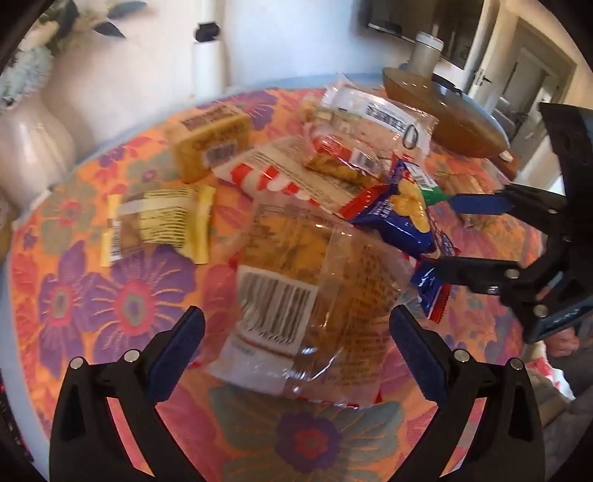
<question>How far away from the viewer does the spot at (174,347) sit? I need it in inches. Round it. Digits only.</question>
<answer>3</answer>
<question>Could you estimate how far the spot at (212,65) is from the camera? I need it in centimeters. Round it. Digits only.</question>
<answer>23</answer>
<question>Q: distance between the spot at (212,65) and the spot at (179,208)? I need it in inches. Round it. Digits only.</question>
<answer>9</answer>
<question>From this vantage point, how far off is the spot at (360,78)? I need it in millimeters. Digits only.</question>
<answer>485</answer>
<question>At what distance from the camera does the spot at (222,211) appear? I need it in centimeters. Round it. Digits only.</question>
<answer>18</answer>
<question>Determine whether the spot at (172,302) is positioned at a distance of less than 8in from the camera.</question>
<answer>Yes</answer>
